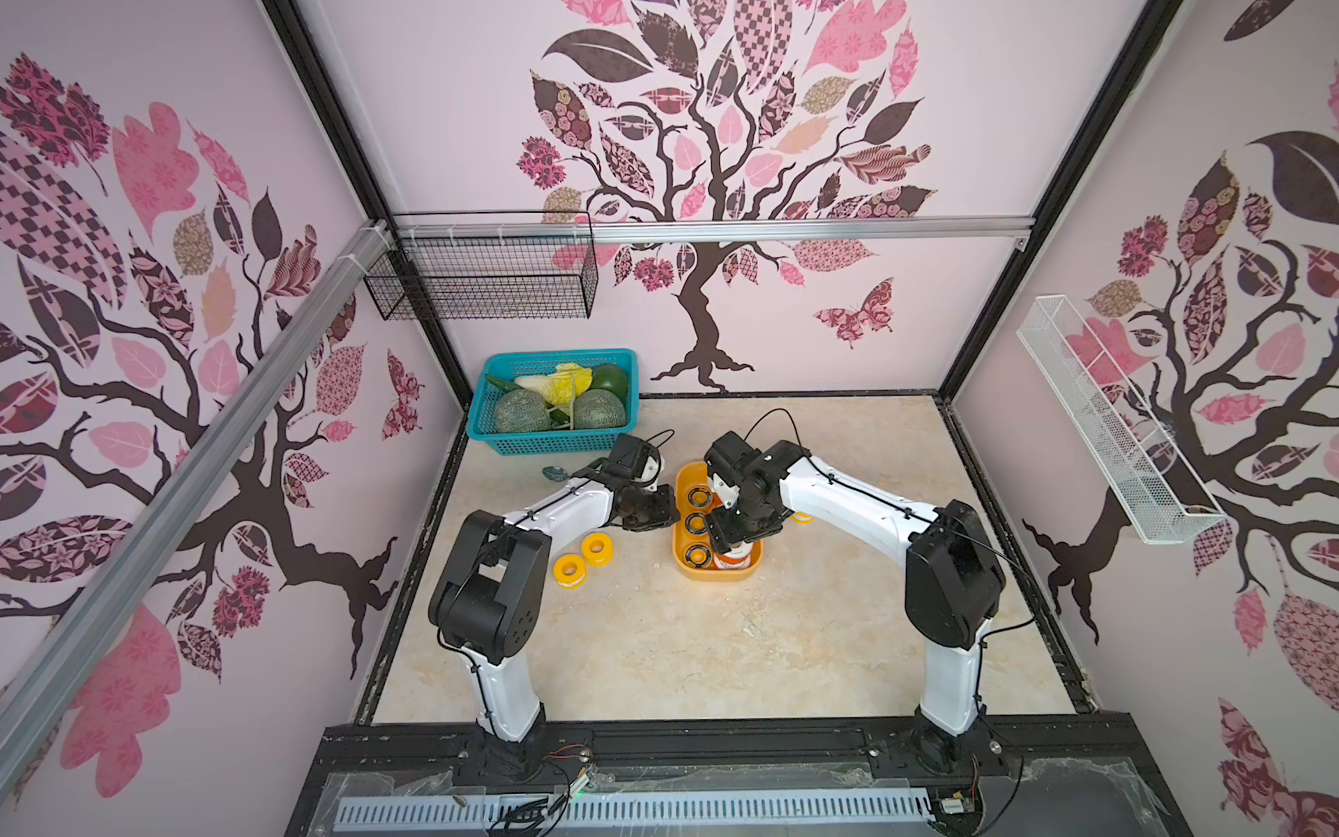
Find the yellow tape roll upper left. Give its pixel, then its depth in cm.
(598, 549), 95.9 cm
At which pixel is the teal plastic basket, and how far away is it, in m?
(485, 433), 1.087 m
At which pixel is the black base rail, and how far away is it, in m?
(441, 775), 0.734 m
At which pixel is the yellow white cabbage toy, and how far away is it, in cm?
(559, 388), 113.1 cm
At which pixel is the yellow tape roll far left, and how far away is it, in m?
(570, 572), 0.933 m
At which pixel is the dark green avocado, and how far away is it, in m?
(611, 376), 1.158 m
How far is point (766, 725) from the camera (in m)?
0.785
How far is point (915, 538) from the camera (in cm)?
50.9
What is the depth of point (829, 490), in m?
0.592
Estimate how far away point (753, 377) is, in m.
1.243
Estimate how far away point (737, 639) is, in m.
0.869
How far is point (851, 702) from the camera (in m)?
0.800
